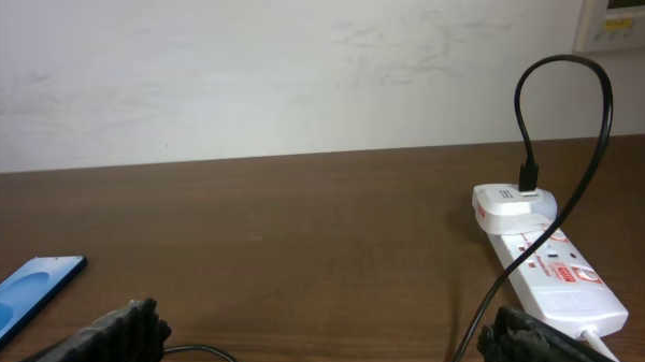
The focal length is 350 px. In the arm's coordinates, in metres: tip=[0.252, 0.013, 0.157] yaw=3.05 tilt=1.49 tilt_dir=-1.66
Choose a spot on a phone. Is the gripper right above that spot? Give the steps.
Phone: pixel (16, 300)
Going straight down, the gripper lands: below the image
Offset right in the image ≈ -0.336 m
Offset up in the image ≈ 0.186 m
Image right, in the arm's axes = (cos(yaw), sin(yaw)) = (cos(3.05), sin(3.05)) = (-0.996, 0.091)
Image up, in the arm's axes = (-sin(yaw), cos(yaw)) = (-0.091, -0.996)
Move = offset right · image right + offset up · image up = -0.336 · (-0.996, 0.091) + 0.186 · (-0.091, -0.996) = (0.318, -0.216) m
Target = tip + move = (0.252, 0.013) + (0.318, -0.216) = (0.570, -0.203) m
Length of the move = √(0.318² + (-0.216)²) = 0.384 m
Lined up (within 0.02 m)? 0.384 ≥ 0.02, so no
